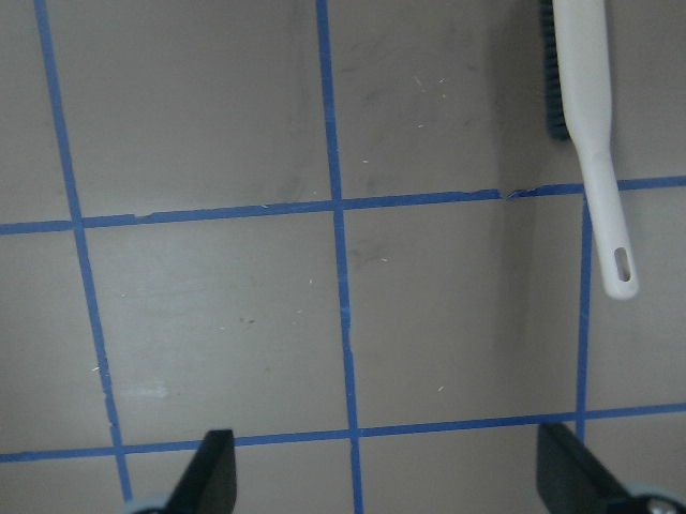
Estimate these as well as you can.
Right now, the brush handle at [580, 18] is 0.374 m from the gripper tips.
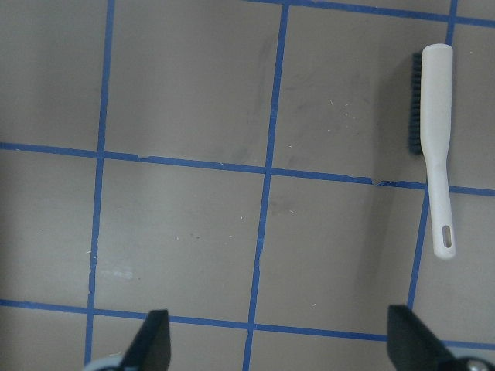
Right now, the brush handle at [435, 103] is 0.410 m from the gripper tips.
